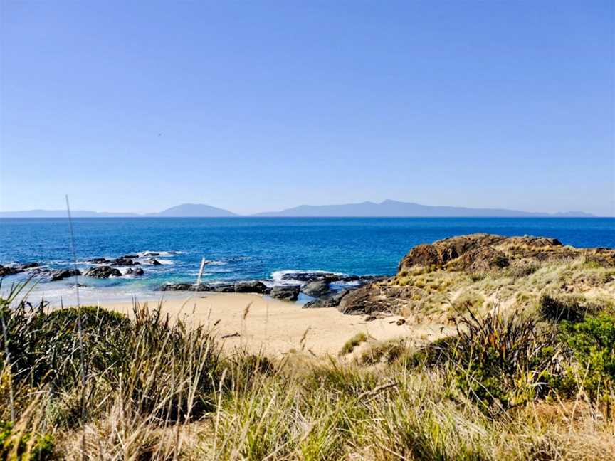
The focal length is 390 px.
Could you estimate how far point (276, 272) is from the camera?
43.0 m

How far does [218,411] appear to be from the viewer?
9.37 ft

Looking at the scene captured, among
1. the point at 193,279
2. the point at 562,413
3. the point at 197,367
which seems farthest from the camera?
the point at 193,279

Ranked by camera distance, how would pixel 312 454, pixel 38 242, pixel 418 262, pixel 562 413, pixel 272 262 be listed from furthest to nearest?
pixel 38 242, pixel 272 262, pixel 418 262, pixel 562 413, pixel 312 454

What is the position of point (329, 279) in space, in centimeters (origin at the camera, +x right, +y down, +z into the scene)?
(211, 466, 3719)

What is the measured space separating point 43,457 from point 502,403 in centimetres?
432

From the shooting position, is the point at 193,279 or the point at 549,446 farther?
the point at 193,279

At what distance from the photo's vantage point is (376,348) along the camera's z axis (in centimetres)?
1141

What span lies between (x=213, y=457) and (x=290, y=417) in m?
1.12

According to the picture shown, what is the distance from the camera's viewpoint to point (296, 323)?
1977cm

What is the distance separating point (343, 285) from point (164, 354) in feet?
101

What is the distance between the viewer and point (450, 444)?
310cm

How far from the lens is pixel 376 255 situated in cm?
6112

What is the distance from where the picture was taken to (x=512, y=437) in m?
3.38

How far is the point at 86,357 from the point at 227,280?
103 feet

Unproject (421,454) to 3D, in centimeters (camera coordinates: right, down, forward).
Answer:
(86, 168, 296)

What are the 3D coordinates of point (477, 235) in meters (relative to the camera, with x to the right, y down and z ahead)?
(12.81, 0.40, 29.67)

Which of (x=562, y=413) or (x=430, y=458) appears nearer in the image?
(x=430, y=458)

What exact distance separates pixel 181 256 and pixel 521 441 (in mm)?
58444

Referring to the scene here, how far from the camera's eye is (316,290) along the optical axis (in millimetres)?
32031

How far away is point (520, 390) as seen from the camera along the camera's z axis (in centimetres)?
459

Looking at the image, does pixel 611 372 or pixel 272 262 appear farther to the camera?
pixel 272 262

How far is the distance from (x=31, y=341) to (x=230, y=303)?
71.2ft
